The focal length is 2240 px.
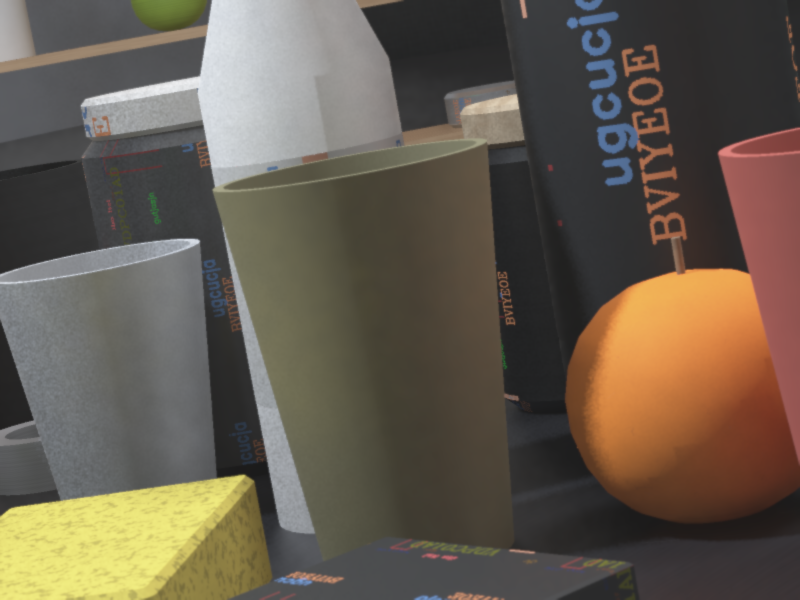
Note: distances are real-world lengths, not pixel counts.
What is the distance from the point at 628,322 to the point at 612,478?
0.04 meters

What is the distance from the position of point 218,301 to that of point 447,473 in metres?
0.19

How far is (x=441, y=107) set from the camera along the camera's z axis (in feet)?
9.30

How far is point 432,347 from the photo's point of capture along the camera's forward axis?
23.59 inches

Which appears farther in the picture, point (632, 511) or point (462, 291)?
point (632, 511)

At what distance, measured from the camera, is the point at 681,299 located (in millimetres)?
596

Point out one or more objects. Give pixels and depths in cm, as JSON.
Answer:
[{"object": "cup", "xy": [382, 339], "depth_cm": 59.5}]

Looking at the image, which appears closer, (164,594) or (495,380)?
(164,594)

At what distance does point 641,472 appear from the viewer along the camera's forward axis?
593 millimetres

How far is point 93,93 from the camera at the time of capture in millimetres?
4494

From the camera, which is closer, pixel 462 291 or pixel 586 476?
pixel 462 291

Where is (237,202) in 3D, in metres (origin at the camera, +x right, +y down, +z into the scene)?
(-0.044, -0.026, 0.601)

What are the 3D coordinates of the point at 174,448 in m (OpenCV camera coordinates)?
(-0.072, 0.048, 0.716)

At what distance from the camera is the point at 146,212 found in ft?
2.53

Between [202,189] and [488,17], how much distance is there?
410.3 centimetres

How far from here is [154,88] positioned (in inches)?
30.77

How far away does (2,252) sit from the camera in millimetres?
968

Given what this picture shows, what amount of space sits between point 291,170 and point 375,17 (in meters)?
4.40
